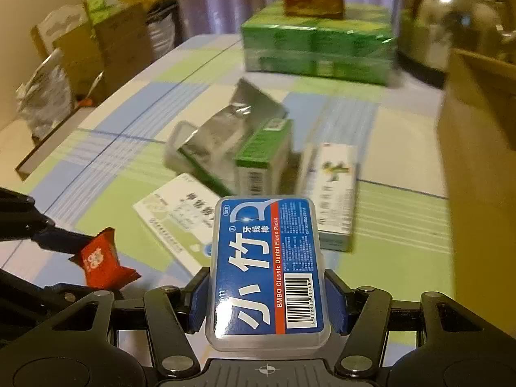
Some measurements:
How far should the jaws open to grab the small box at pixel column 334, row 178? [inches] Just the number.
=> 1.6
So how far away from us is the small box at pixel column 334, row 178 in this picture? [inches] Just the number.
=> 11.2
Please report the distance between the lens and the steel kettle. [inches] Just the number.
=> 14.8
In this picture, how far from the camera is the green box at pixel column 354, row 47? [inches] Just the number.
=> 16.6
